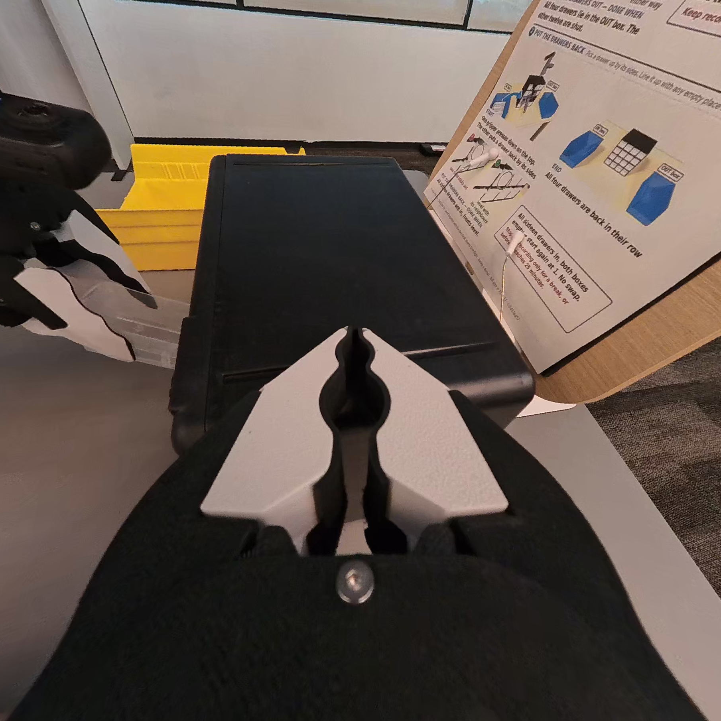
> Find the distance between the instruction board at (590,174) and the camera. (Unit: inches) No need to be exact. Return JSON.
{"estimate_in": 9}
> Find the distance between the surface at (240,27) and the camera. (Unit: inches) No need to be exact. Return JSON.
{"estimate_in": 80}
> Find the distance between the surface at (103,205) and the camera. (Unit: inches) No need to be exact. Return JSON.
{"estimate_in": 23}
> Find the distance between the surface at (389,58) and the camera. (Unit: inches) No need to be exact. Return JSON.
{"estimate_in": 90}
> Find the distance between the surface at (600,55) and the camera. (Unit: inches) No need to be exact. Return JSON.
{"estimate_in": 9}
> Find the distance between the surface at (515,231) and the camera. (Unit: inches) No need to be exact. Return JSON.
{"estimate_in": 11}
